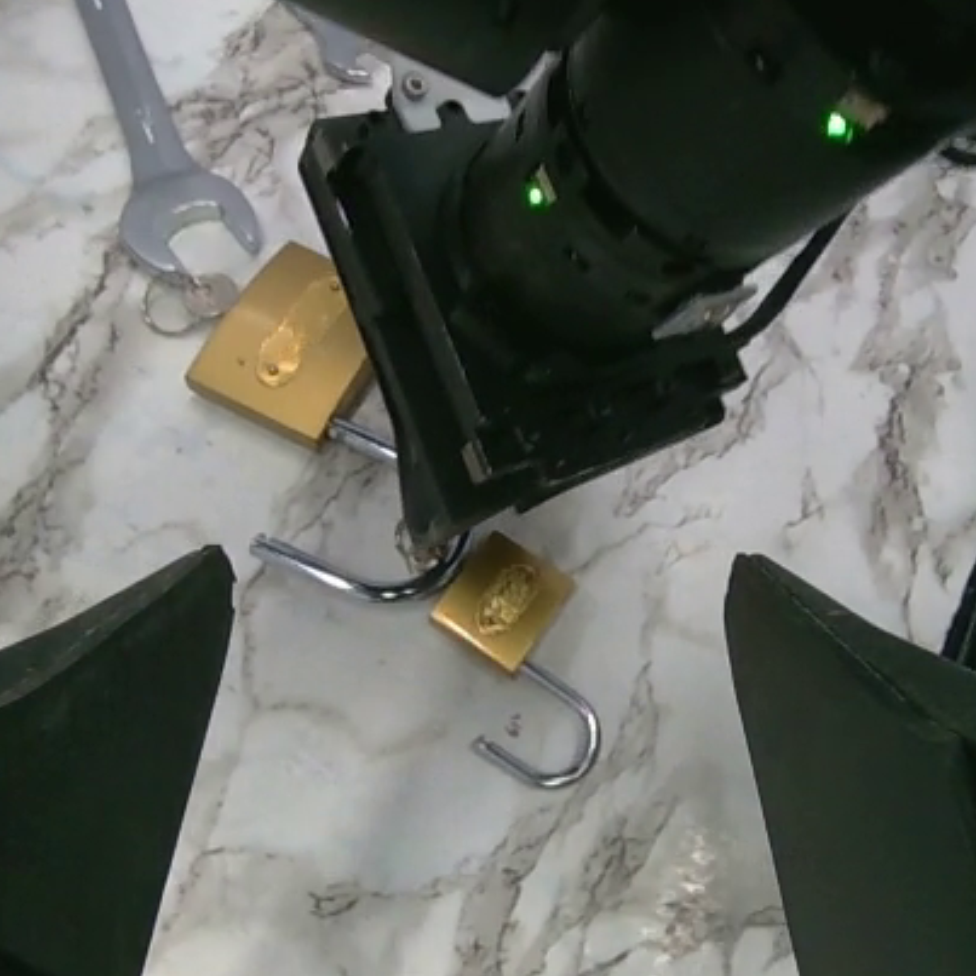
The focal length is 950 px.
**How far apart are the fingertips and the spanner at pixel <175, 194> (centimetres)?**
Roughly 27.1 cm.

